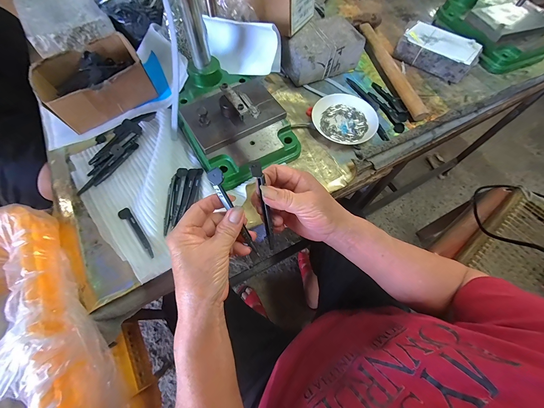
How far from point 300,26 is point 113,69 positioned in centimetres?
35.6

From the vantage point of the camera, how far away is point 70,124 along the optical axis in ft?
1.290

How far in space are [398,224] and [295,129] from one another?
0.700m

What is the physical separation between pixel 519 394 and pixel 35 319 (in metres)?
0.434

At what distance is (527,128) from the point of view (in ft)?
3.511

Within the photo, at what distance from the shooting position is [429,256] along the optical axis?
0.306 meters

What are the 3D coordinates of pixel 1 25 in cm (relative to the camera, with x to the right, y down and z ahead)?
(-74.1, -48.9, 65.2)

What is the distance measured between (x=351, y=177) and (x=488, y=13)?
533mm

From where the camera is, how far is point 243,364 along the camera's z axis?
1.243ft

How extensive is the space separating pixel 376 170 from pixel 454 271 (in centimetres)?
19.9

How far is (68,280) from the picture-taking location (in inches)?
12.71

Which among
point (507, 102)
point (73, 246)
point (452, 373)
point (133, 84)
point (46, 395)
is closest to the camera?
point (452, 373)

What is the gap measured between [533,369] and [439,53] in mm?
551

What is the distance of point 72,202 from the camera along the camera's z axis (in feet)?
1.199

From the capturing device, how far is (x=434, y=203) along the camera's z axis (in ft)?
3.190

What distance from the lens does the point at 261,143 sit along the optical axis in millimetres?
380

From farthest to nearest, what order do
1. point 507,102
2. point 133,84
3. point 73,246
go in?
point 507,102 > point 133,84 > point 73,246

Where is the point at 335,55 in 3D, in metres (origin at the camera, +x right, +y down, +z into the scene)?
(0.123, -0.289, 0.462)

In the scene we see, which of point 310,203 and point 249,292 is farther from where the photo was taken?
point 249,292

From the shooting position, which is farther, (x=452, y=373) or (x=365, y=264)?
(x=365, y=264)

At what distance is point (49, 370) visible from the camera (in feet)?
0.808

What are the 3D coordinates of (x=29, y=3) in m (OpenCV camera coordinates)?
(-0.455, -0.377, 0.446)
